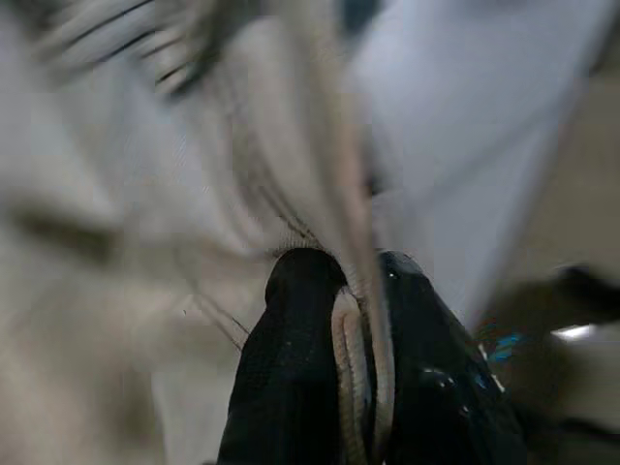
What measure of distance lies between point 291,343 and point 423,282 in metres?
0.03

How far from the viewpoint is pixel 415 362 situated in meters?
0.06

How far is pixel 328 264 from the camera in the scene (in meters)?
0.08

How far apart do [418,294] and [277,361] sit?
1.02 inches

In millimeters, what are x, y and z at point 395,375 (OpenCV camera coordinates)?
(12, 21, 57)

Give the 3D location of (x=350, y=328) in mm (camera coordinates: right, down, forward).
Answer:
(6, 15, 63)

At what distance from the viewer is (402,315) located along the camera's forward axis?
62 mm

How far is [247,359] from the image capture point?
6.0 centimetres

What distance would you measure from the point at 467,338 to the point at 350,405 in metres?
0.02

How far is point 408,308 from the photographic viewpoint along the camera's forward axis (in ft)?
0.21

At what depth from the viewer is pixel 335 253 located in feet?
0.26

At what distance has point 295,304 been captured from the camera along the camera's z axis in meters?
0.07

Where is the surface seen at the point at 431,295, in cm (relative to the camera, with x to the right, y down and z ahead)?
(2.0, 1.1, 6.7)

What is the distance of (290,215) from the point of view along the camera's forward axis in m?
0.09

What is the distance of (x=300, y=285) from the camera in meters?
0.07
